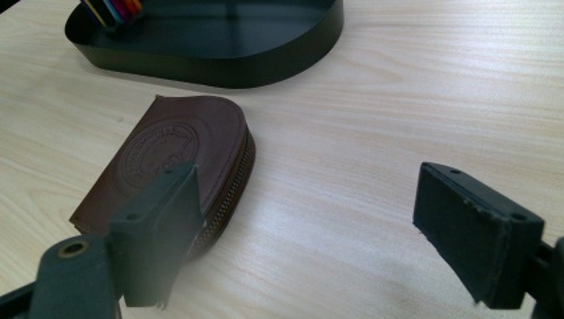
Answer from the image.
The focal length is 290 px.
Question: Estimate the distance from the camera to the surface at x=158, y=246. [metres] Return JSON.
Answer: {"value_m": 0.069}

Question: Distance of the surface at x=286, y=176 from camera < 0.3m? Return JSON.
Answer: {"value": true}

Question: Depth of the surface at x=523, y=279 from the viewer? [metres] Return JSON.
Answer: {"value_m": 0.066}

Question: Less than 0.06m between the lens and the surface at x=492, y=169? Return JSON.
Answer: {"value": false}

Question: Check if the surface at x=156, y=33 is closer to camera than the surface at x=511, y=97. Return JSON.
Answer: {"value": false}

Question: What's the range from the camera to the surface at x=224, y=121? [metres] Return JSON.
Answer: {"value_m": 0.178}

